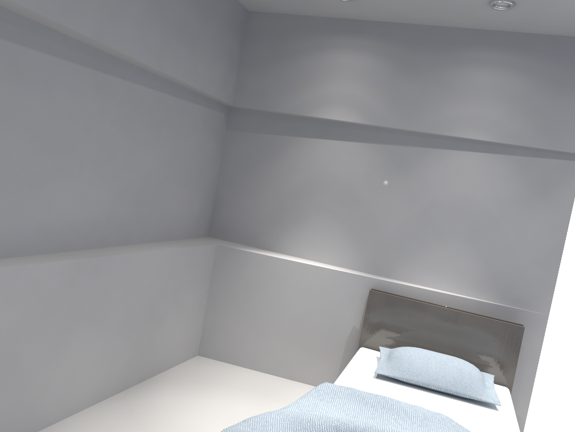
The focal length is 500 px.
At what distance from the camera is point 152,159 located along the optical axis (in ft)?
10.9

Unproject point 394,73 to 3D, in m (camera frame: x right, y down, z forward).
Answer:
(0.78, -1.03, 3.67)

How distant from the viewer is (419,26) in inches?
142

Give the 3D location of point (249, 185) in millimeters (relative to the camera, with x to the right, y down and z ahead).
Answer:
(-310, -250, 4141)

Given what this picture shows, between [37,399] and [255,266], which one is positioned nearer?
[37,399]

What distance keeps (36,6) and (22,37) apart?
199 mm

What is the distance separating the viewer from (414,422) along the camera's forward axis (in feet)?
7.90

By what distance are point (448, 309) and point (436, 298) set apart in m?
0.16

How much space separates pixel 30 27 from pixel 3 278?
3.70 ft

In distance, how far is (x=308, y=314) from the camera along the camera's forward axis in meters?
3.79

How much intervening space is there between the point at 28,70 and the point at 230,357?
8.26ft

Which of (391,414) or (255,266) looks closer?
(391,414)

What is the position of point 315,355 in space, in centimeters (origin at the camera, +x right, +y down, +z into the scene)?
(21, 105, 379)

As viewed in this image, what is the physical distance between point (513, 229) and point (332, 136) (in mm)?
1471

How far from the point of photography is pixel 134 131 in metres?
3.09

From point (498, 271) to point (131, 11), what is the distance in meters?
2.87

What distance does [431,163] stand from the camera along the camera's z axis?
3.67 m

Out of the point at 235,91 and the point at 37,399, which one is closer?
the point at 37,399

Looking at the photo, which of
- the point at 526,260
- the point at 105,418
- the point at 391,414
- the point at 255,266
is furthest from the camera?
the point at 255,266

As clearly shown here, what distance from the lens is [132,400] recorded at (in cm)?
310

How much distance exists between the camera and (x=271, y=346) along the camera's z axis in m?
3.87

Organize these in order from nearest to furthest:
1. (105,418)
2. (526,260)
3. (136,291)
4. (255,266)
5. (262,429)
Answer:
(262,429), (105,418), (136,291), (526,260), (255,266)

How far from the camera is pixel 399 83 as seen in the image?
144 inches
